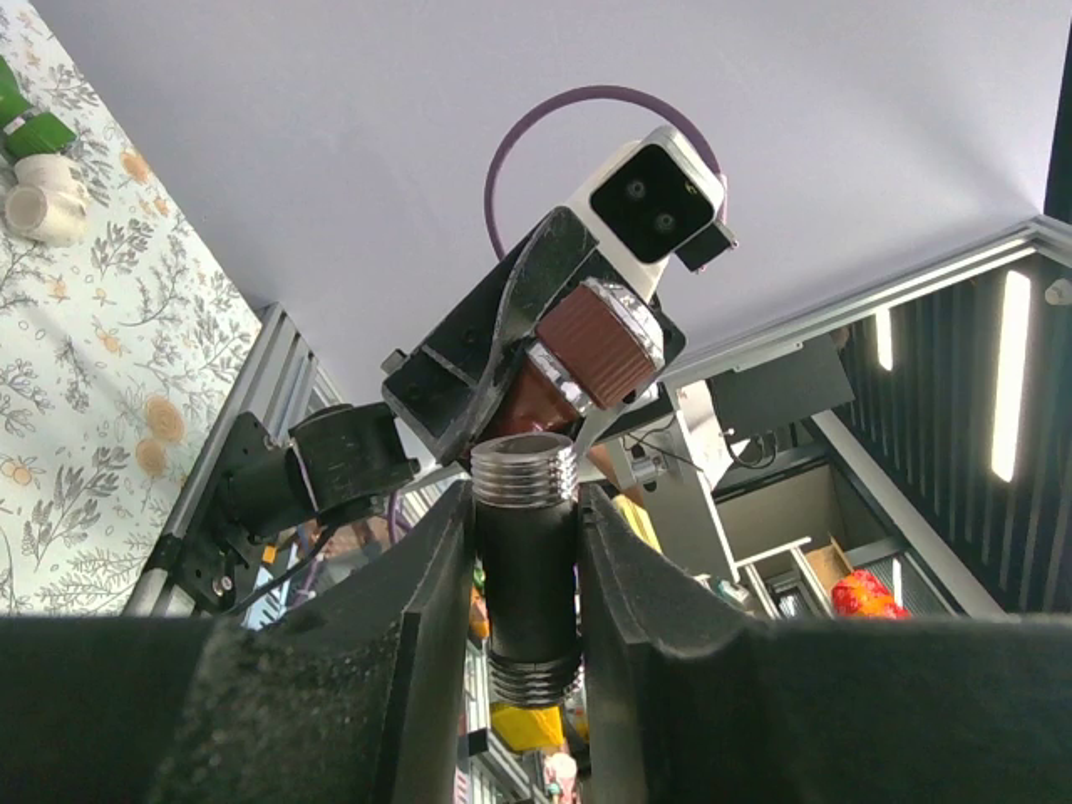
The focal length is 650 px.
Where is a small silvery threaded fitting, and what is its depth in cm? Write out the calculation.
Location: (523, 473)
Endpoints: (520, 434), (543, 708)
Size in the image = √((543 - 520)² + (708 - 434)²) = 275 px
Physical size ≈ 5.4 cm
Distance from the camera = focal length · physical size / size in the image = 650 · 5.4 / 275 = 12.8 cm
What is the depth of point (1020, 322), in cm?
297.6
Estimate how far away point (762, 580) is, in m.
4.484
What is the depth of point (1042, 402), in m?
3.149
